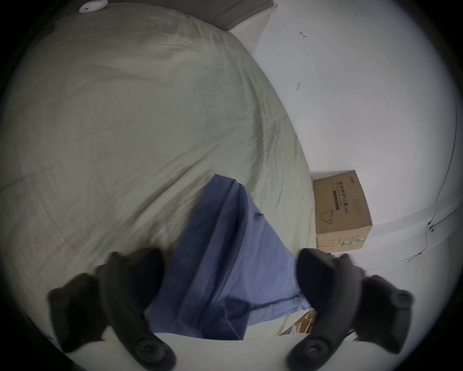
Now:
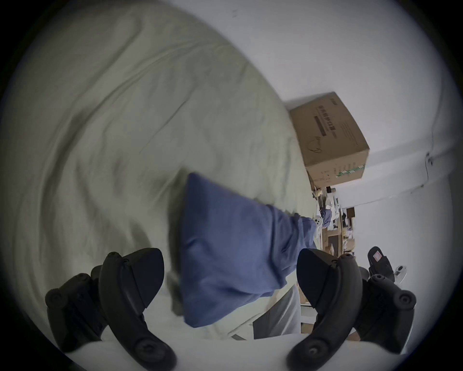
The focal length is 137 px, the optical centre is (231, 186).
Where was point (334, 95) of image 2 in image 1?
[353, 173]
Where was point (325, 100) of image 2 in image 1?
[345, 177]
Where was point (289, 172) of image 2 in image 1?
[308, 239]
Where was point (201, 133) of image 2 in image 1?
[283, 215]
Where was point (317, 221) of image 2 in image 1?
hidden
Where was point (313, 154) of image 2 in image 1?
[324, 224]
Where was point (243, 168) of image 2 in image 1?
[292, 237]
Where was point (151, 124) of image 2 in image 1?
[271, 208]
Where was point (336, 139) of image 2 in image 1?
[346, 214]
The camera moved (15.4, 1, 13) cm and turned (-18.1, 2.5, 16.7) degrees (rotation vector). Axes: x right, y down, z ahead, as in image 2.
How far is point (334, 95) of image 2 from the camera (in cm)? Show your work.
Match in image 1: (353, 173)
Lens distortion: too large to triangulate
Depth by eye ≈ 77.1 cm
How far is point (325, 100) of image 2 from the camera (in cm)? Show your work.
Match in image 1: (345, 177)
Lens distortion: too large to triangulate
Depth by eye ≈ 83.0 cm
